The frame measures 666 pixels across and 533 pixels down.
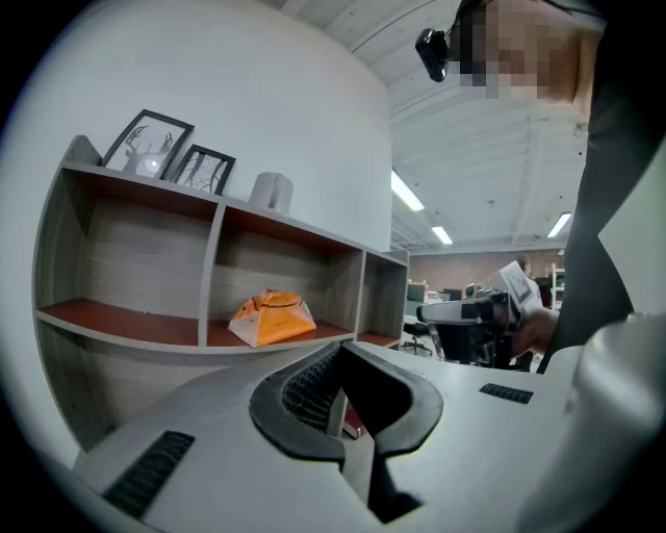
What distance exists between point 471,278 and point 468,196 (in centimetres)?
292.3

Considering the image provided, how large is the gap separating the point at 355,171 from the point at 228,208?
524mm

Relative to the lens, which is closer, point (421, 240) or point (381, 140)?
point (381, 140)

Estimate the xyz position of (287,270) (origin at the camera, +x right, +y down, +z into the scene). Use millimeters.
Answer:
(-123, 9, 389)

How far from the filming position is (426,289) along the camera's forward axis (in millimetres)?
2422

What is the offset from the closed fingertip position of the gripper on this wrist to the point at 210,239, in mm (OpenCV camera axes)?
(-179, -90, 70)

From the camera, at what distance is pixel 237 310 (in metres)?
0.31

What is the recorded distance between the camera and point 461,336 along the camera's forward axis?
7.60 inches

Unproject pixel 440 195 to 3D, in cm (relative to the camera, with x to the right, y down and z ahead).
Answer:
(186.9, -127.7, 236.5)

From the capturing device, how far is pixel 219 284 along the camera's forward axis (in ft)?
0.94

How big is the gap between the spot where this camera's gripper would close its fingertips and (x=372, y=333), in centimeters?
52.3

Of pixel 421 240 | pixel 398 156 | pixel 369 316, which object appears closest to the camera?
pixel 369 316

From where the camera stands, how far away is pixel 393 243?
4.89 meters

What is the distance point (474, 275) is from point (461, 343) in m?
5.34

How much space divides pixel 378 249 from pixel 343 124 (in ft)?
1.84

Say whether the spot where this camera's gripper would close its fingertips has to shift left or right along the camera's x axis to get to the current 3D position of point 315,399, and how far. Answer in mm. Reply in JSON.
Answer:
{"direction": "left", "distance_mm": 20}

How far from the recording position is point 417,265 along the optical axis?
5273 mm

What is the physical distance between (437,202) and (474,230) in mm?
1741

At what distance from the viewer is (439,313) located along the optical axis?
184 millimetres

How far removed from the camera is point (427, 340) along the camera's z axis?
295.5 cm

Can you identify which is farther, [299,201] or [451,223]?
[451,223]

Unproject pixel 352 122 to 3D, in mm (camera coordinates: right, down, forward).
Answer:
(74, -660, 567)

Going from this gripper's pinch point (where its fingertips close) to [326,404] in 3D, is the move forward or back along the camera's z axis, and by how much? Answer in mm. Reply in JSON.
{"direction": "back", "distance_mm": 27}

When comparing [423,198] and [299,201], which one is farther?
[423,198]

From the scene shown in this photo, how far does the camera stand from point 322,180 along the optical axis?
1.517ft

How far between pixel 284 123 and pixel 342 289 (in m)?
0.53

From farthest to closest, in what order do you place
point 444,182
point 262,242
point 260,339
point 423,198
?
point 423,198 > point 444,182 > point 262,242 > point 260,339
